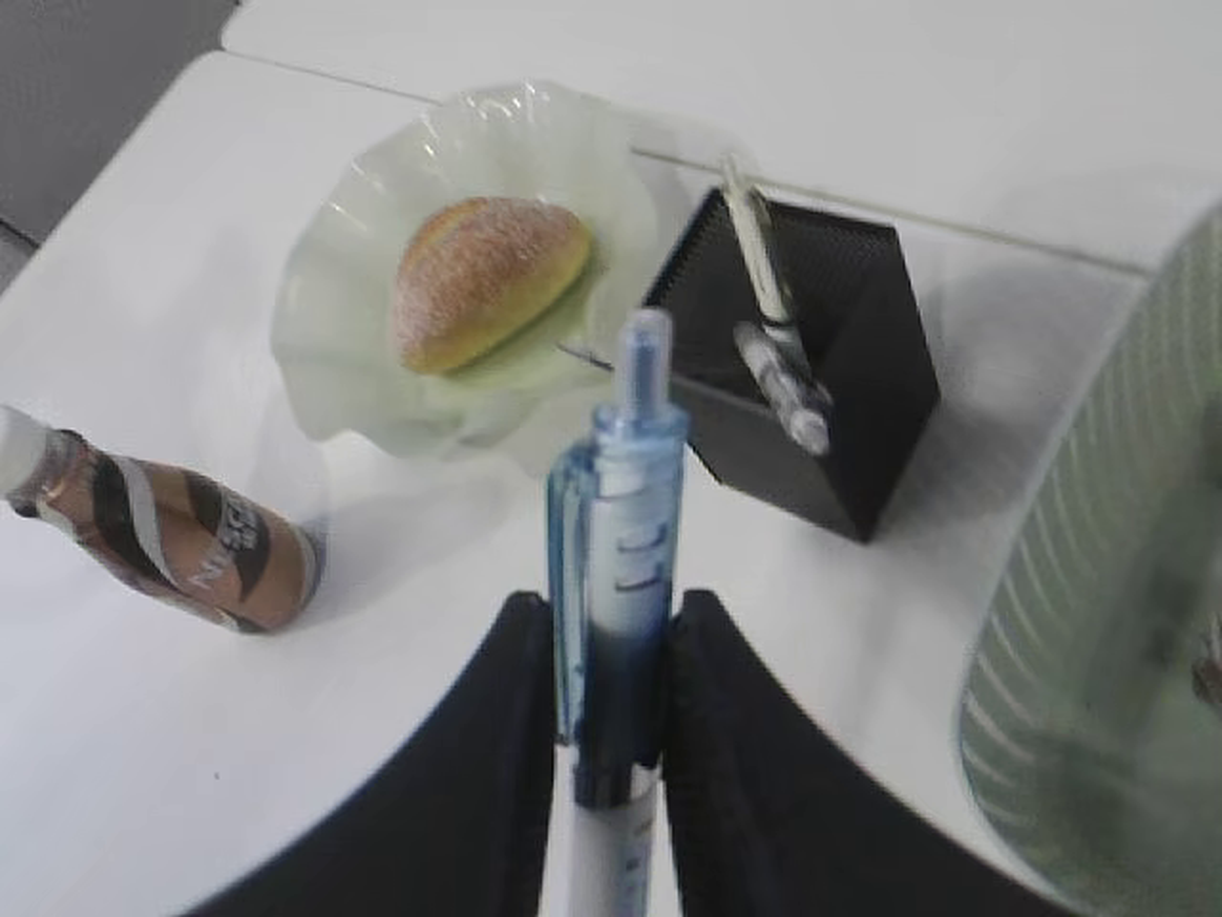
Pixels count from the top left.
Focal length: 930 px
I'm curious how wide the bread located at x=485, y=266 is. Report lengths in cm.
Roughly 7.0 centimeters.

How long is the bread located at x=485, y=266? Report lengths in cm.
Roughly 10.7 centimeters.

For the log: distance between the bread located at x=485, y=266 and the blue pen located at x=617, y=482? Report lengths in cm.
Roughly 35.9 centimeters.

